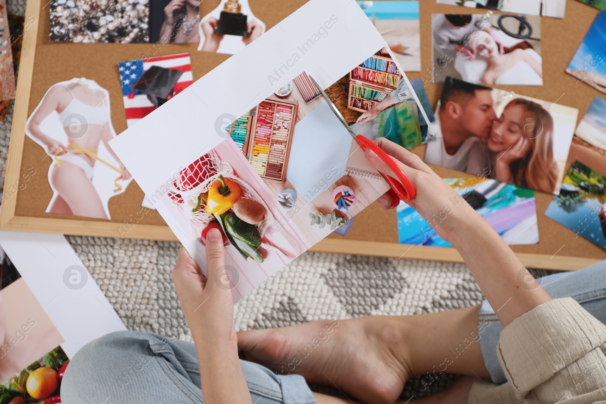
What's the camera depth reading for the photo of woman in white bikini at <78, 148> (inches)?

Roughly 25.4 inches from the viewpoint.

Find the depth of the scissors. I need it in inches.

It's about 20.6 inches away.

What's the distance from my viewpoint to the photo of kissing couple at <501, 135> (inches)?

The depth is 25.9 inches.

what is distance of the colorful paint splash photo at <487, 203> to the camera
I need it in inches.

26.2 inches or so.

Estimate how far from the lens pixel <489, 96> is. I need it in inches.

Looks like 26.1 inches.

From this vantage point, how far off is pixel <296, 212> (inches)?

21.7 inches, roughly.

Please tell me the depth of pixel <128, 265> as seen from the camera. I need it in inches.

Looks like 26.0 inches.

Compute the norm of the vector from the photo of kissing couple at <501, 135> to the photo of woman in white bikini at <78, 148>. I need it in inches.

They're about 21.1 inches apart.

